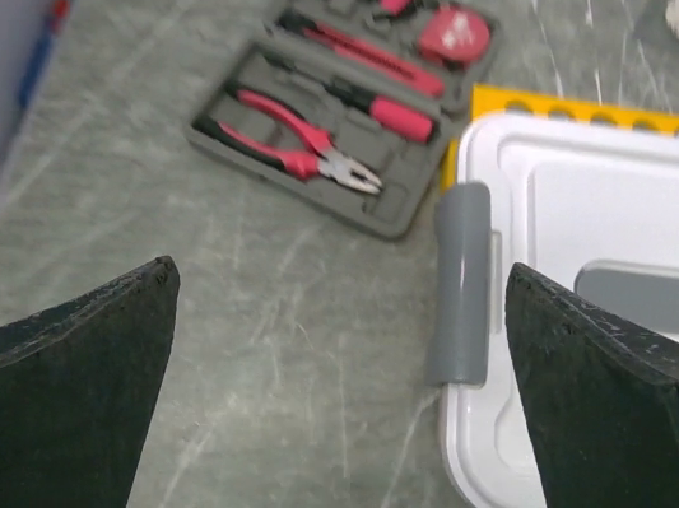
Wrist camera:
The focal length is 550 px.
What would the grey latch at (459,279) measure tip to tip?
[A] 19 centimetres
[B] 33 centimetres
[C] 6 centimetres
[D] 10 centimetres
D
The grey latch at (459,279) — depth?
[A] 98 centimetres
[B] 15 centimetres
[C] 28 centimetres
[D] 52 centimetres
C
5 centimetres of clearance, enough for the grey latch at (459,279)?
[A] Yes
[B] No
A
